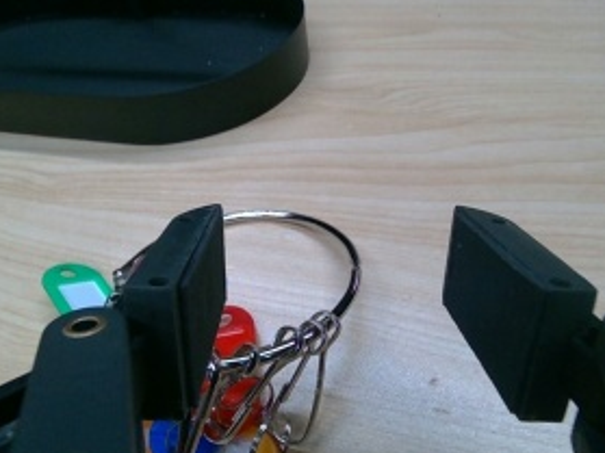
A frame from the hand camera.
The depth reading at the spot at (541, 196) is 19.3 cm.
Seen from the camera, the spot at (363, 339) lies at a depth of 15.8 cm.
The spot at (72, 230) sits 20.9 cm from the camera.
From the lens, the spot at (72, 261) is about 19.7 cm away.
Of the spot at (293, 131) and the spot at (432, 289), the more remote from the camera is the spot at (293, 131).
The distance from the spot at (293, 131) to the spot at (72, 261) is 12.0 cm.
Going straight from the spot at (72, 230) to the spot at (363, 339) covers 13.8 cm.
